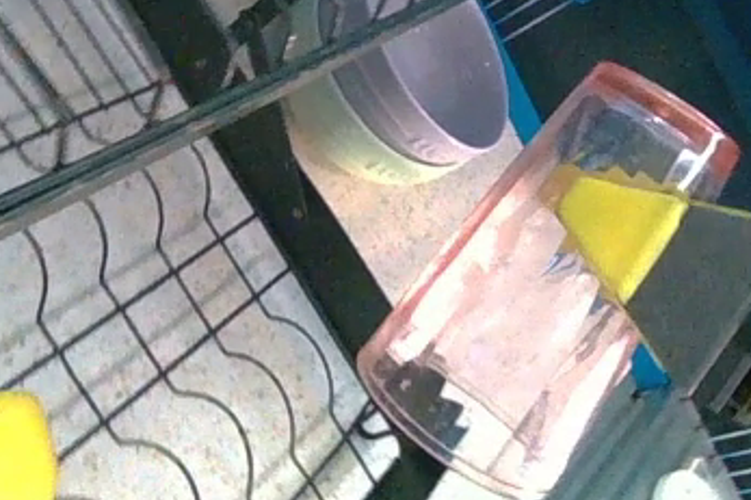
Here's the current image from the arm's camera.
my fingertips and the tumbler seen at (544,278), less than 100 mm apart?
No.
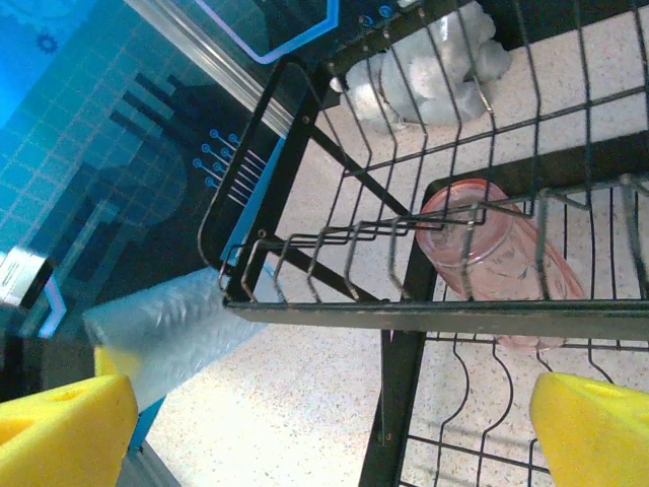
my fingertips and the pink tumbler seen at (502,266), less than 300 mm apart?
Yes.
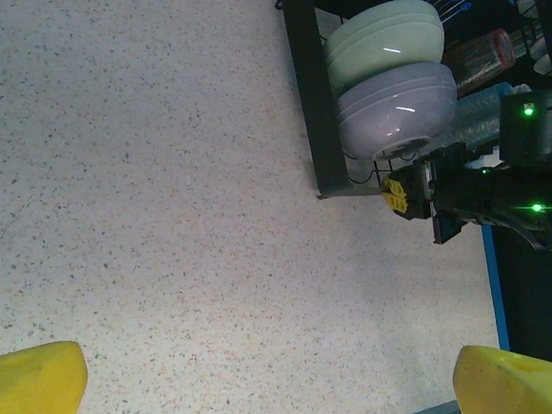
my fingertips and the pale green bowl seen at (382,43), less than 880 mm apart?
Yes.
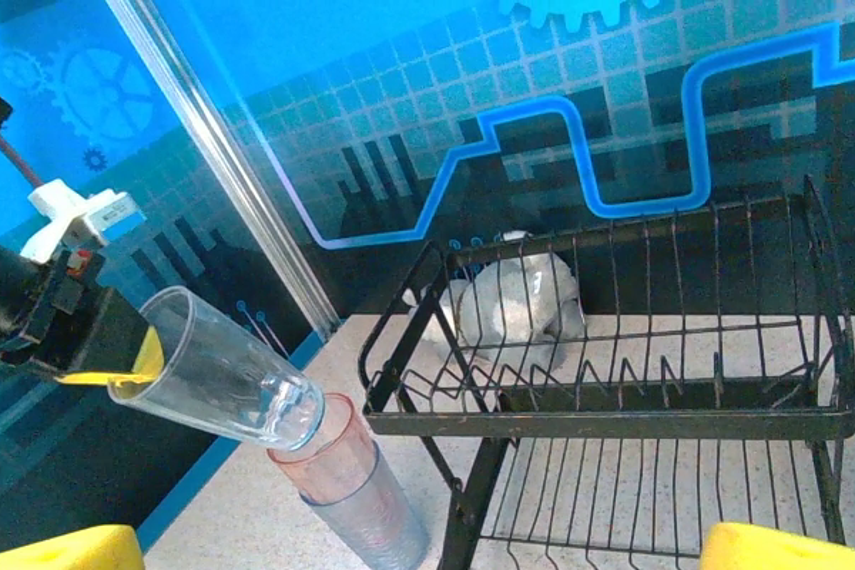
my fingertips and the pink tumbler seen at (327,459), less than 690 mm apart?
Yes.
